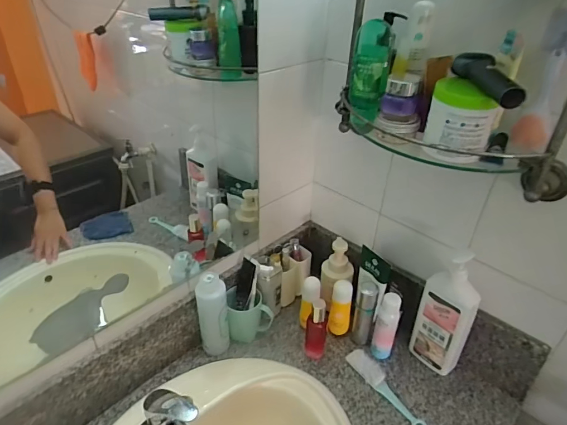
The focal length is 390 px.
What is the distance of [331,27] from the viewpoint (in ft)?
2.586

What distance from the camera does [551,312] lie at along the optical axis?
2.584 feet

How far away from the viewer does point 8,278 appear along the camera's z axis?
3.348ft

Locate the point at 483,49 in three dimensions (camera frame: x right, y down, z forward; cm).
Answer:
(30.8, -25.2, 60.6)

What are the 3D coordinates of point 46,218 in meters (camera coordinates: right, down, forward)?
(-0.669, 0.018, 1.105)

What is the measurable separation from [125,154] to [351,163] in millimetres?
902

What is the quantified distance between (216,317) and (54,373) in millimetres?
296

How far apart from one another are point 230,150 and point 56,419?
777mm

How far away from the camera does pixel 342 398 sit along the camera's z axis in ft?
2.607

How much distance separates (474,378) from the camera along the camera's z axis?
82.0 centimetres

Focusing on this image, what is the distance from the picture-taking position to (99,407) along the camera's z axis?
2.463 feet

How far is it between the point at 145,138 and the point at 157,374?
1.120m

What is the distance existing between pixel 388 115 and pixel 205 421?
0.648m

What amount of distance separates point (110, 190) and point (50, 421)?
3.180ft

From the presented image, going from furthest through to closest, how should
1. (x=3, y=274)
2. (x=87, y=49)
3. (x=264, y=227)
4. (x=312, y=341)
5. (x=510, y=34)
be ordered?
(x=87, y=49) > (x=3, y=274) > (x=264, y=227) > (x=312, y=341) > (x=510, y=34)

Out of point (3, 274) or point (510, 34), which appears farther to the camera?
point (3, 274)

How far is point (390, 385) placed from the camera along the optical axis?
31.80 inches

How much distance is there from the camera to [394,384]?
813mm

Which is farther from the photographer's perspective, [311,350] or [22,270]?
[22,270]

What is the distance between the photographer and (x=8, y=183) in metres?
1.144

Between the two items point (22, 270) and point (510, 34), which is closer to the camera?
point (510, 34)

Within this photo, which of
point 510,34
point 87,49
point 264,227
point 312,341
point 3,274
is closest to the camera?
point 510,34

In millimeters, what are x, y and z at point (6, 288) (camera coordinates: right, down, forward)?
(-699, 191, 989)
